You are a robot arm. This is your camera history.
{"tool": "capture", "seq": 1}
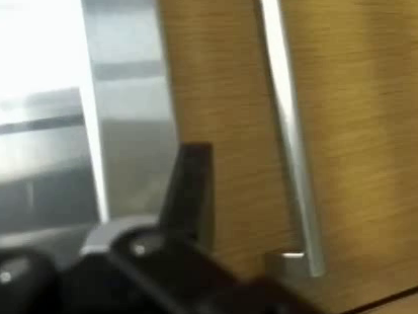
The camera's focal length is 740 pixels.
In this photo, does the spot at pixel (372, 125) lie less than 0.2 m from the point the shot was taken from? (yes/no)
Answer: no
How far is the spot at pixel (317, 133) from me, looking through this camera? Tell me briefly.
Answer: About 0.369 m from the camera.
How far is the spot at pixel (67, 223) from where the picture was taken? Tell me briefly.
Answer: Estimated at 0.308 m.
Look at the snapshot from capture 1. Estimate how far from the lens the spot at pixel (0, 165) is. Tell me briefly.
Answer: Roughly 0.368 m.
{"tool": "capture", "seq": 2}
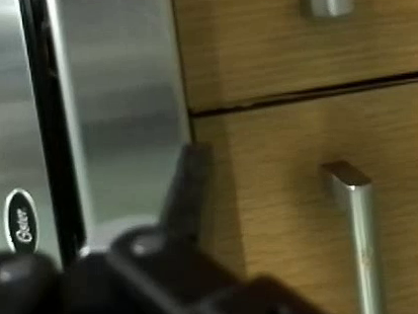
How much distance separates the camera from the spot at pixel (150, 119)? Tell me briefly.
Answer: The camera is 0.233 m from the spot at pixel (150, 119).
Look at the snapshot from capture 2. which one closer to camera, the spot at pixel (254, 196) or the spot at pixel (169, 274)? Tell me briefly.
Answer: Should be the spot at pixel (169, 274).
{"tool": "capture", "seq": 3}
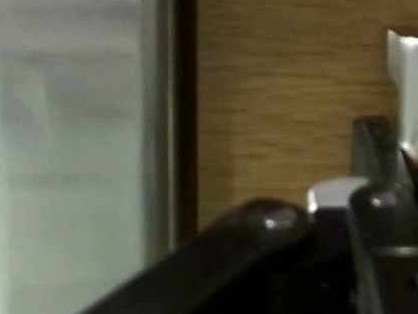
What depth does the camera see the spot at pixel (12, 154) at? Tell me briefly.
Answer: 0.158 m from the camera.
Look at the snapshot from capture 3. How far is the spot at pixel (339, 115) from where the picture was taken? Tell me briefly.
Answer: 0.180 m.
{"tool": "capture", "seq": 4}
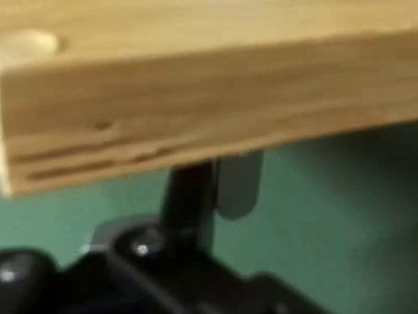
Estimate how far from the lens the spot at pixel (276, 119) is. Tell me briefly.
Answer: About 0.119 m.
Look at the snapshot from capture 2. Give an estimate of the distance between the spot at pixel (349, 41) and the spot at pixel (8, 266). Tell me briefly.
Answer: Around 0.190 m.
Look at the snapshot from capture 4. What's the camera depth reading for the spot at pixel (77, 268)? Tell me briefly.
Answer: 0.122 m or so.
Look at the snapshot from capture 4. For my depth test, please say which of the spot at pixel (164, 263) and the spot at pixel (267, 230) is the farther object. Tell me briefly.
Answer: I think the spot at pixel (267, 230).
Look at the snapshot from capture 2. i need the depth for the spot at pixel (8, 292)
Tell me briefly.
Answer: 0.107 m.
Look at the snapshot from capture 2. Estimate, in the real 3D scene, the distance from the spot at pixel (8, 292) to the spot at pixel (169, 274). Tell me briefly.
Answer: Around 0.022 m, point to point.
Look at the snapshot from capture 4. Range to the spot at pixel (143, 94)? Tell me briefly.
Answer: Estimated at 0.108 m.
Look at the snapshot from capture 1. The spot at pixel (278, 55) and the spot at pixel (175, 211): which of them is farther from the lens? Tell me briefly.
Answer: That's the spot at pixel (278, 55).
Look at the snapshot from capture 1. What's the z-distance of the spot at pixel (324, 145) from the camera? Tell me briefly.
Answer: I'd estimate 0.371 m.
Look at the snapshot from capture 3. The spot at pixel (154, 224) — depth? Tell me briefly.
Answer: It's about 0.159 m away.
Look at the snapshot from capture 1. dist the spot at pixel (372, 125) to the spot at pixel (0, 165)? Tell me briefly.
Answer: Roughly 0.189 m.
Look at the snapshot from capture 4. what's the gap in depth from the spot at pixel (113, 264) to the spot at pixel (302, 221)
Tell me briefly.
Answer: Roughly 0.119 m.
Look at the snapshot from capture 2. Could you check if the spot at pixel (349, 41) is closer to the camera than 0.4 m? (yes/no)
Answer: yes
